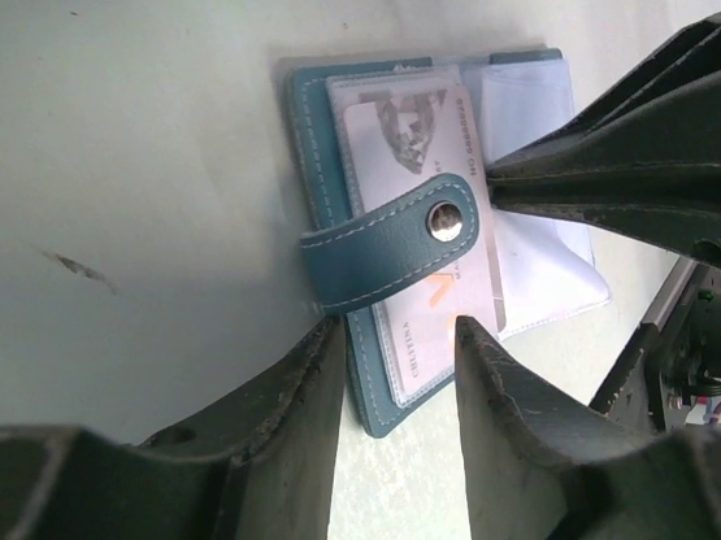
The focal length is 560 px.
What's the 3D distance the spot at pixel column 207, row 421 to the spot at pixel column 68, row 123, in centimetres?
About 6.4 centimetres.

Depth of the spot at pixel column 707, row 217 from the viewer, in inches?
About 4.8 inches.

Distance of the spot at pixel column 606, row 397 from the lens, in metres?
About 0.302 metres.

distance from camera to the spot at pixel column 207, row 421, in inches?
About 3.2 inches.

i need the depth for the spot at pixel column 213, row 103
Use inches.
About 5.0 inches.

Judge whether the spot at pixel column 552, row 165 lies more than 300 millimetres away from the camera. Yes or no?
No.

